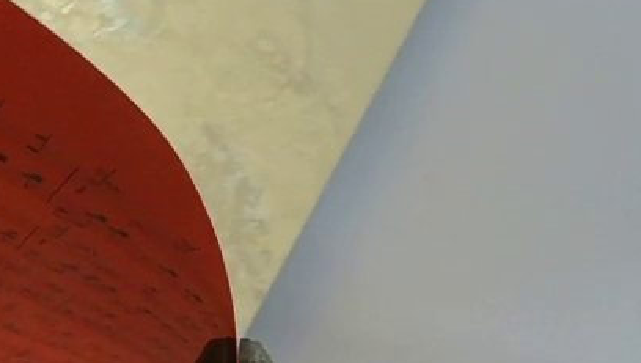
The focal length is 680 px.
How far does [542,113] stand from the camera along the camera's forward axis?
509mm

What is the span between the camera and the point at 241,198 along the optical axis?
490mm

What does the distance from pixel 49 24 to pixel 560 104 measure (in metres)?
0.343

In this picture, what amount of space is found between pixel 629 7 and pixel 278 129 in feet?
0.862

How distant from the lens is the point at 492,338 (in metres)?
0.418

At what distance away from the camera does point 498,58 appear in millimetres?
570

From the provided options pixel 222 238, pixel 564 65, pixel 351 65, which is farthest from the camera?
pixel 351 65

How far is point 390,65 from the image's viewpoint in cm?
60.8

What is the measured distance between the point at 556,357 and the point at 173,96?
280 mm

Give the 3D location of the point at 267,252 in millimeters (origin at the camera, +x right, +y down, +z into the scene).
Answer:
(-41, 54, 509)

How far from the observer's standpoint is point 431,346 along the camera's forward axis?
436 millimetres

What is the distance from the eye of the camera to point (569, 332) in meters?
0.394

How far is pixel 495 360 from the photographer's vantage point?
40.6 centimetres

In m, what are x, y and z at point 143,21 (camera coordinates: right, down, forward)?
(-0.111, -0.098, 0.428)

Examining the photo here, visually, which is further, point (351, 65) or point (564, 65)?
point (351, 65)

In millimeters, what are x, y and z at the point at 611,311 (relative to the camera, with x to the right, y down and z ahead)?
(160, 73, 390)

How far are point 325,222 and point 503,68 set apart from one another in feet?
0.594

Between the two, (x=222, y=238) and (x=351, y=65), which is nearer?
(x=222, y=238)

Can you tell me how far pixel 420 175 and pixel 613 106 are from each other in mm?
136

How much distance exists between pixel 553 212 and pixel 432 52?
217 millimetres

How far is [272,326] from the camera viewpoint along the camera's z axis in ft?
1.677

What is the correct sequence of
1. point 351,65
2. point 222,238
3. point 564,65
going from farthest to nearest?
point 351,65 → point 564,65 → point 222,238
